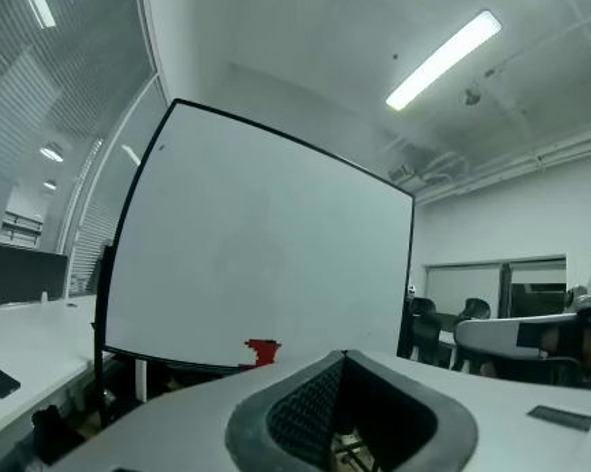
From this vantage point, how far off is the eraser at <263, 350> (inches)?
23.6in
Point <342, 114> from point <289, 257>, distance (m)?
2.803m
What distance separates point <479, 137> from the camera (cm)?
188.4cm
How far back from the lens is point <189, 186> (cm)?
61.5cm
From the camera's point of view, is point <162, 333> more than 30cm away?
Yes
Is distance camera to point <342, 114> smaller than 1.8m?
No
